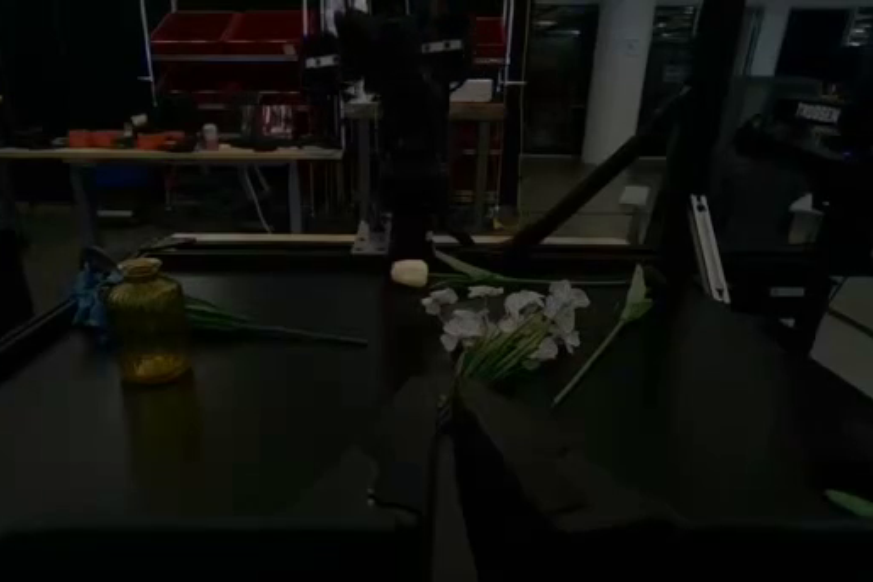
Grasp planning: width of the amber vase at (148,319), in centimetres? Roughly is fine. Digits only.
6
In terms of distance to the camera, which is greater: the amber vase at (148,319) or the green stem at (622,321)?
green stem
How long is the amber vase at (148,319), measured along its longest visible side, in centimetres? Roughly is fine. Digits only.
10
